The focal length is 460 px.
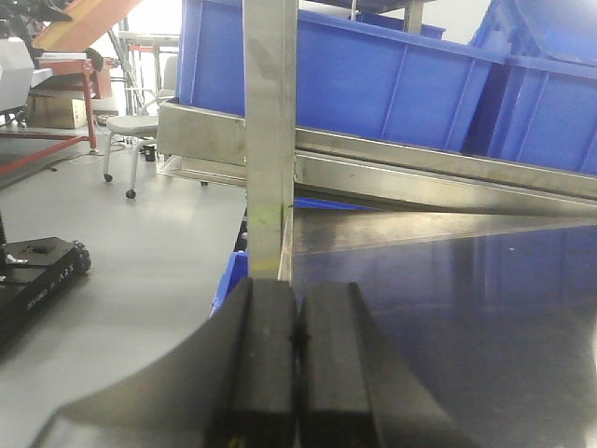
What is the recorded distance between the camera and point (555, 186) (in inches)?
25.91

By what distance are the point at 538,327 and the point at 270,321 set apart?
1.160ft

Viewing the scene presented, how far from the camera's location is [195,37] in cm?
64.4

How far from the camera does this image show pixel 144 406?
63mm

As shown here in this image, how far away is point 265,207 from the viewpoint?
2.018ft

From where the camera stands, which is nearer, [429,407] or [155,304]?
[429,407]

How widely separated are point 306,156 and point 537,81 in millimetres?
342

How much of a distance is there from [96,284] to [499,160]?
1668 mm

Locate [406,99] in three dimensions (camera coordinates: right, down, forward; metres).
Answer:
(0.175, -0.151, 0.674)

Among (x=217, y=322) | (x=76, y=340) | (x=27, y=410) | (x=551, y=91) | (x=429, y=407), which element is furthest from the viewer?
(x=76, y=340)

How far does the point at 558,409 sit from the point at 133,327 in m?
1.52

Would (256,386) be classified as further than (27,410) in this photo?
No

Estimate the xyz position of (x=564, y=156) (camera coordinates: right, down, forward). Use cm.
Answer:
(40.9, -6.8, 68.2)

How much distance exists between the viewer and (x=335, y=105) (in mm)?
675

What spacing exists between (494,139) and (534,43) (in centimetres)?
14.3

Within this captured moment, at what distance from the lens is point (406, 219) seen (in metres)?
0.59

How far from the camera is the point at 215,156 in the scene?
0.64 m

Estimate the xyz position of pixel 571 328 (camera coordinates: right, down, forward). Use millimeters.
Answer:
(229, 101, 372)

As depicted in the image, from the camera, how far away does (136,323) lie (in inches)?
64.19

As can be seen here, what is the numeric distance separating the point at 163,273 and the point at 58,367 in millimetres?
609

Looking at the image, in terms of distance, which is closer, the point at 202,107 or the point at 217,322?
the point at 217,322

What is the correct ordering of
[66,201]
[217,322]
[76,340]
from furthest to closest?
[66,201] > [76,340] > [217,322]

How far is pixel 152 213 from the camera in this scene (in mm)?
2587
